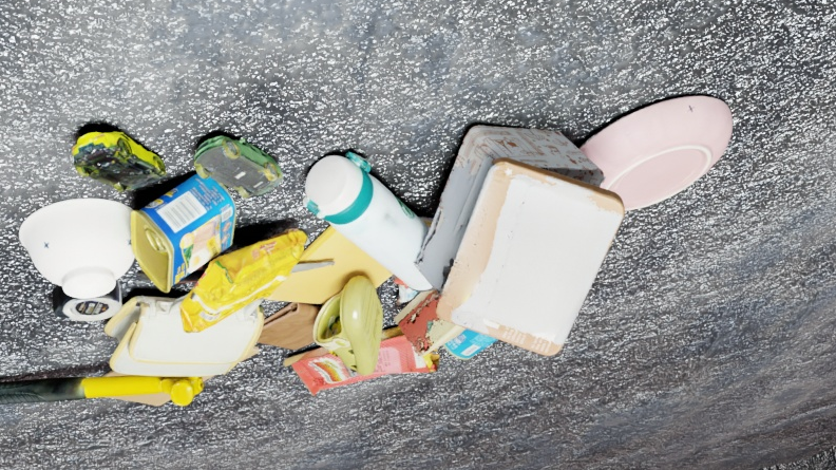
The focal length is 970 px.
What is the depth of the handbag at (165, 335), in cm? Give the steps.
Edge pixels: (105, 331), (259, 337)
Real span ≈ 17.8 cm
Apparent span = √((259 − 105)² + (337 − 331)²) = 154 px
Distance from the camera = focal length × real span ÷ apparent span = 970 × 17.8 ÷ 154 = 112.1 cm
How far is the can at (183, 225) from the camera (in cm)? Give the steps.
Edge pixels: (136, 260), (230, 194)
Real span ≈ 10.9 cm
Apparent span = √((230 − 136)² + (260 − 194)²) = 115 px
Distance from the camera = focal length × real span ÷ apparent span = 970 × 10.9 ÷ 115 = 91.9 cm
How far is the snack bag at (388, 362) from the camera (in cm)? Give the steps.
Edge pixels: (300, 380), (437, 354)
Real span ≈ 20.1 cm
Apparent span = √((437 − 300)² + (380 − 354)²) = 139 px
Distance from the camera = focal length × real span ÷ apparent span = 970 × 20.1 ÷ 139 = 140.3 cm
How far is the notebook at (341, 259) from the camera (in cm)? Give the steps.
Edge pixels: (331, 227), (273, 300)
Real span ≈ 11.1 cm
Apparent span = √((331 − 273)² + (300 − 227)²) = 93 px
Distance from the camera = focal length × real span ÷ apparent span = 970 × 11.1 ÷ 93 = 115.8 cm
